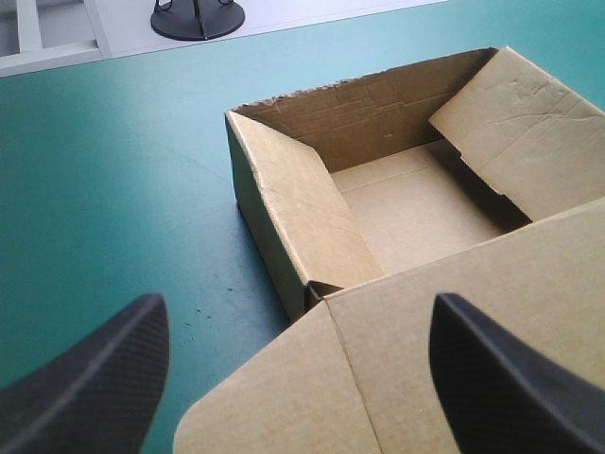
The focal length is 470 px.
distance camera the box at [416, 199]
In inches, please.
About 17.8 in.
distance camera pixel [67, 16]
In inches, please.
About 90.2 in.
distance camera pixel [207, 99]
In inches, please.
About 22.5 in.
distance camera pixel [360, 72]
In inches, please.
About 24.2 in.
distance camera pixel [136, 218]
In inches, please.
About 17.2 in.
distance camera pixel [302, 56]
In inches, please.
About 25.4 in.
